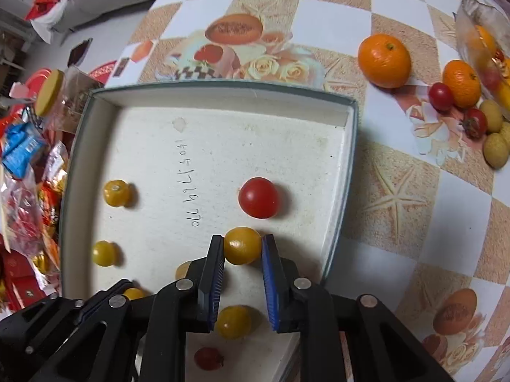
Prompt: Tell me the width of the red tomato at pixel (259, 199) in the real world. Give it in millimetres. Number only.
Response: 22

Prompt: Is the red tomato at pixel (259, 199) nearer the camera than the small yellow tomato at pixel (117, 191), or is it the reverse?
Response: red tomato

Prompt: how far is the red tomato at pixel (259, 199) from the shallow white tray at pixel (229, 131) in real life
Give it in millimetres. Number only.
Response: 55

